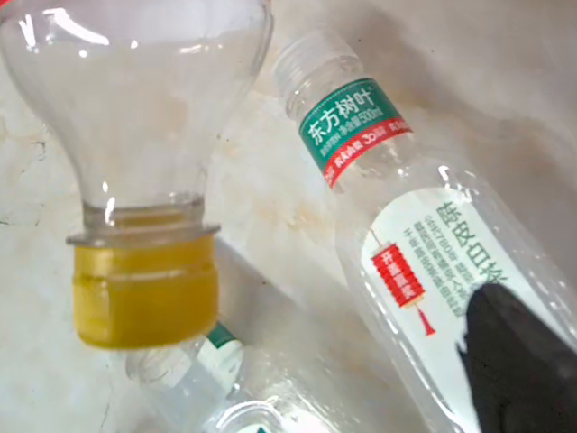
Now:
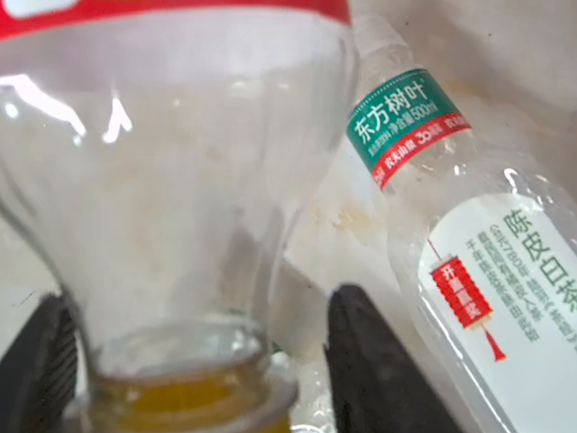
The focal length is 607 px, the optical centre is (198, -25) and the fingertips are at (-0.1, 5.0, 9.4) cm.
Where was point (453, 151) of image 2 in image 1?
[397, 153]
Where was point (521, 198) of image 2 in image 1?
[452, 192]
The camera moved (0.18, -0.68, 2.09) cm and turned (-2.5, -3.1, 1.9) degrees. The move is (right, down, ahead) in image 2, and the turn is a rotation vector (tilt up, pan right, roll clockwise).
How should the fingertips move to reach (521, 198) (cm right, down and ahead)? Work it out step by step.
Same point in image 1: (452, 192)
Lens distortion: small
Corrected for the turn = (452, 192) rotated by (2.5, 3.1, -1.9) degrees = (494, 158)
Parallax in y = 158 - 198 = -40 px
Pixels from centre = 158 - (-25) = 183 px
Depth = (focal length * move down - pixels from centre * move ahead) / parallax = (607 * (-0.68) - 183 * 2.09) / (-40) = (-412.76 - 382.47) / (-40) = -795.23 / (-40) = 19.9 cm
Right of the camera ~ 10.6 cm
Down from the camera ~ 6.9 cm
From the fingertips = (right, down, depth) - fingertips = (10.6, 6.9, 19.9) - (-0.1, 5.0, 9.4) = (10.7, 1.9, 10.5) cm
Between the fingers? no
